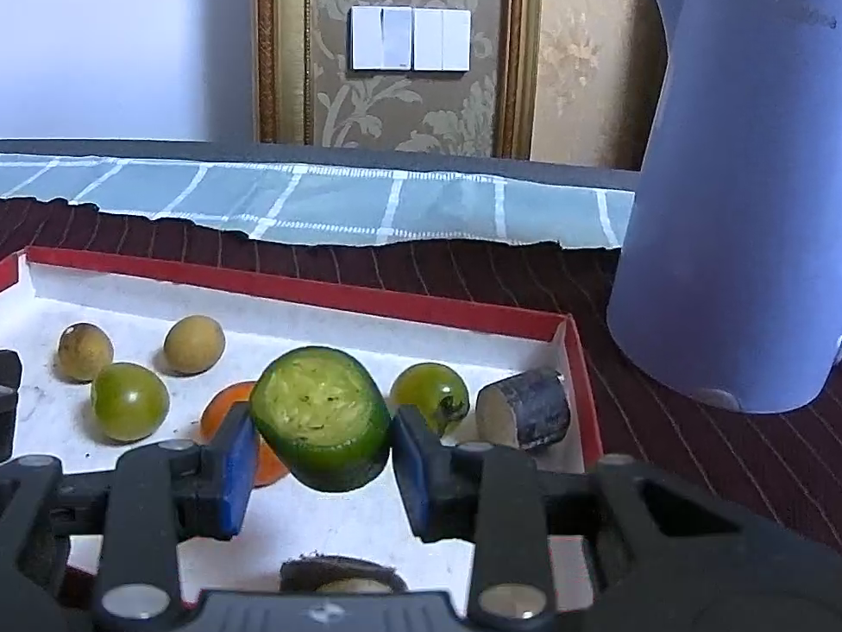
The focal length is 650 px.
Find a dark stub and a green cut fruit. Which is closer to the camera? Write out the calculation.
Dark stub: at (524, 408), depth ~ 23.9 cm
Green cut fruit: at (323, 417), depth ~ 13.1 cm
Compare the depths: 13.1 < 23.9
Answer: green cut fruit
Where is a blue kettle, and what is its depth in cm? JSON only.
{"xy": [768, 180], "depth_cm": 24.4}
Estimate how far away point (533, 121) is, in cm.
93.8
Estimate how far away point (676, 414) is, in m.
0.278
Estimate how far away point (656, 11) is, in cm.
93.1
